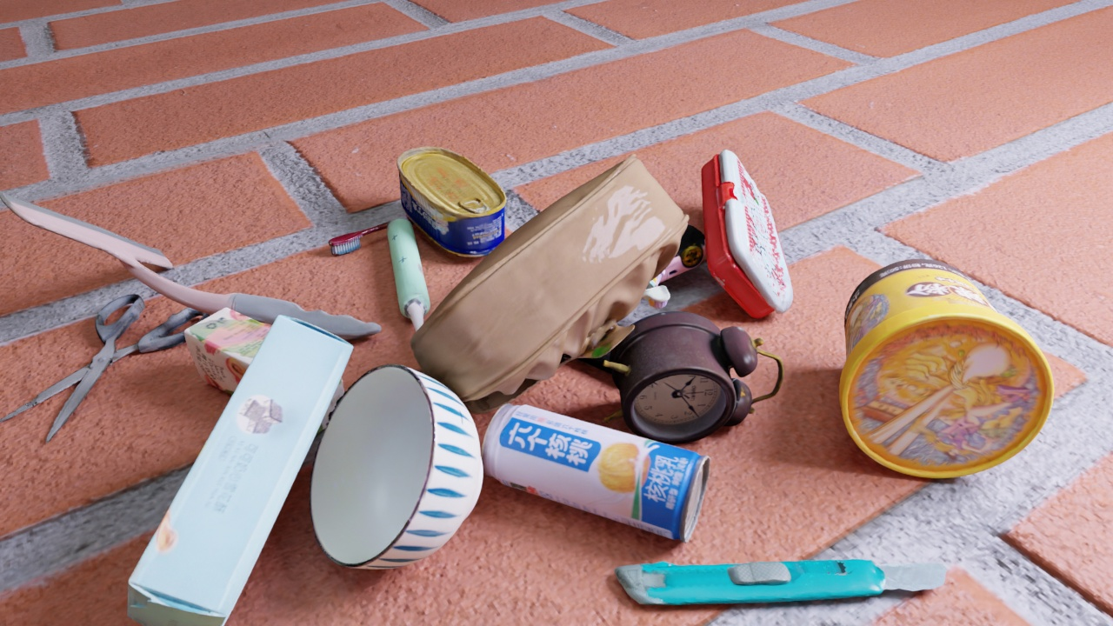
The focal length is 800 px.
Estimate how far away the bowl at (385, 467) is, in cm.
47.6
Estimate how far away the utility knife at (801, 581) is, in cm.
44.9
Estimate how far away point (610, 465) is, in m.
0.468
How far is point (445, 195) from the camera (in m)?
0.750
